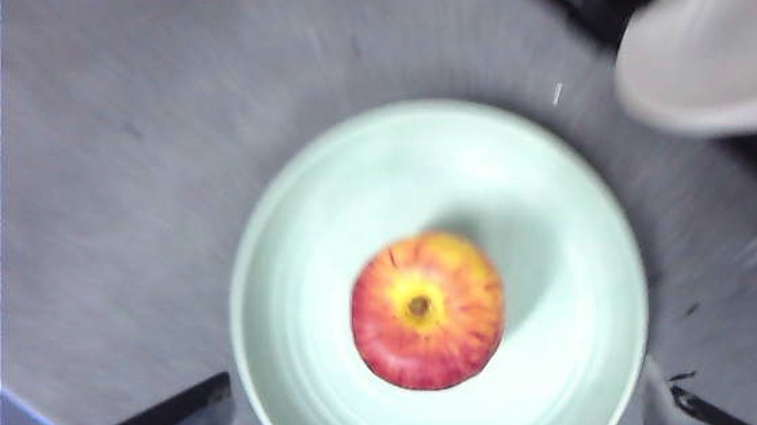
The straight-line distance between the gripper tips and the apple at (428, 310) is 12 centimetres.
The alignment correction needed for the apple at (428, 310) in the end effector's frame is 1 centimetre to the left and 3 centimetres down.
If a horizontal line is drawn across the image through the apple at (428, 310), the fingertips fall below it.
